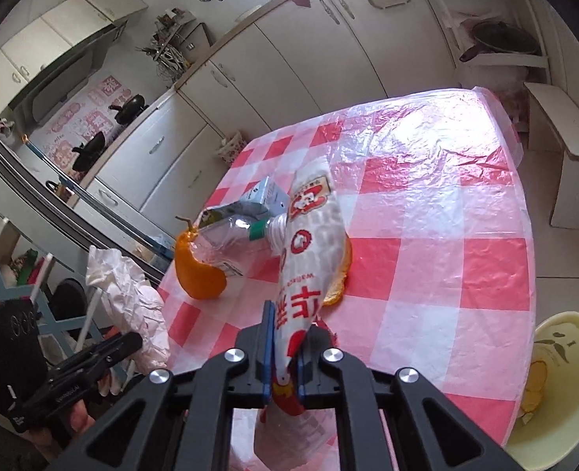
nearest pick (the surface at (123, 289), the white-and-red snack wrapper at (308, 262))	The white-and-red snack wrapper at (308, 262)
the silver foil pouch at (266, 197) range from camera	26.2 cm
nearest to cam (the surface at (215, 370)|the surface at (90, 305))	The surface at (215, 370)
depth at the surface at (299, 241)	9.5 cm
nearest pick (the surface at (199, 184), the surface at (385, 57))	The surface at (385, 57)
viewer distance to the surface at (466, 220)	16.0 cm
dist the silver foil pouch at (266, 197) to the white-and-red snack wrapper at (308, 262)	18.3 cm
